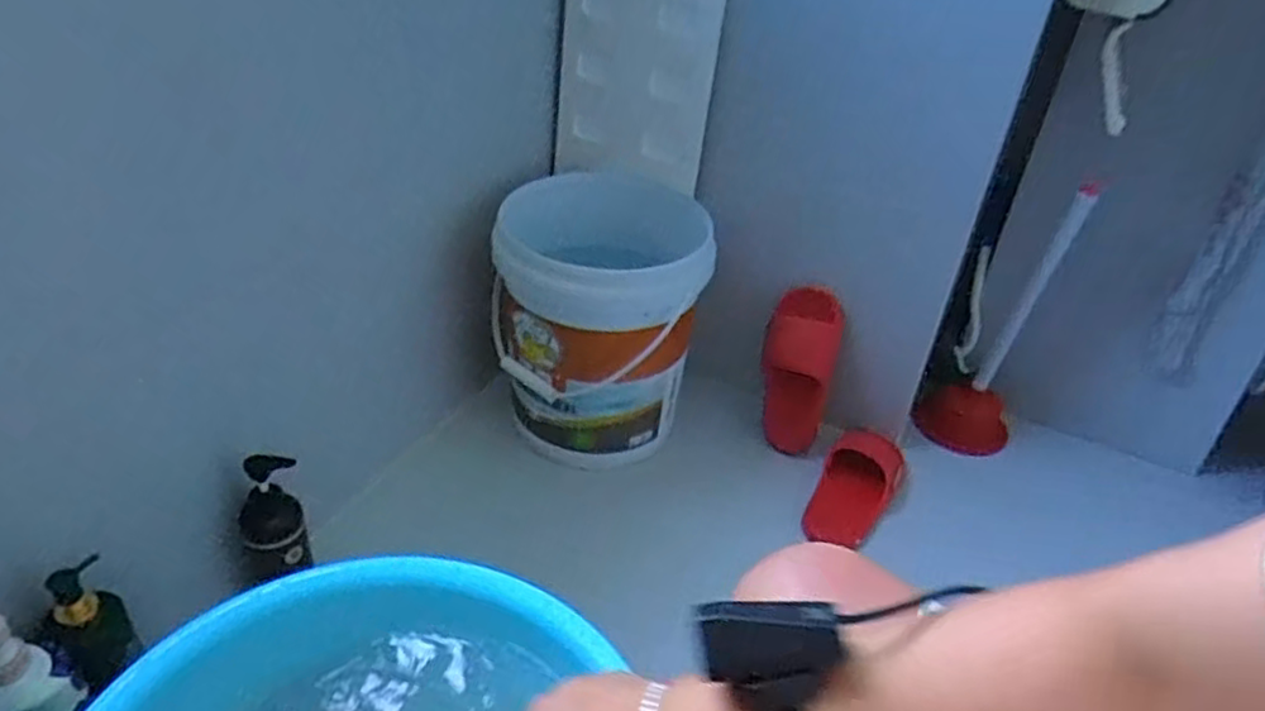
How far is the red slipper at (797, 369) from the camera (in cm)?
125.9
